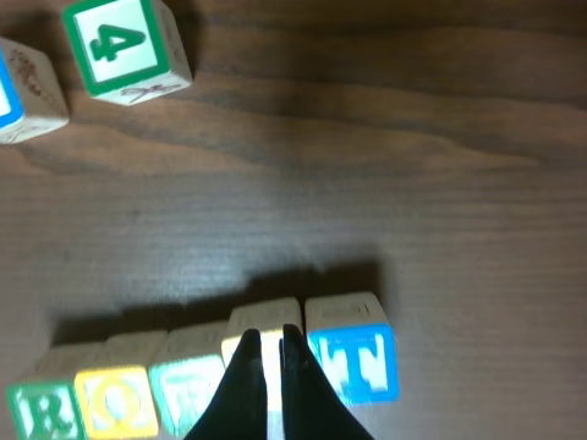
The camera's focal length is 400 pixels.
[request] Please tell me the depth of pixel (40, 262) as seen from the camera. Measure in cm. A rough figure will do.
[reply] 17
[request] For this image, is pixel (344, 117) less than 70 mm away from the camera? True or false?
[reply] false
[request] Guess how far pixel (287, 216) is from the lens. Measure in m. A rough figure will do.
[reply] 0.17
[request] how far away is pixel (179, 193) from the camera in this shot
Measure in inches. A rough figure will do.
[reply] 6
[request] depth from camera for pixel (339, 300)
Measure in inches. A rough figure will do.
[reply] 7
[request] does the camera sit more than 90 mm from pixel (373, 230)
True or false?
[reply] true
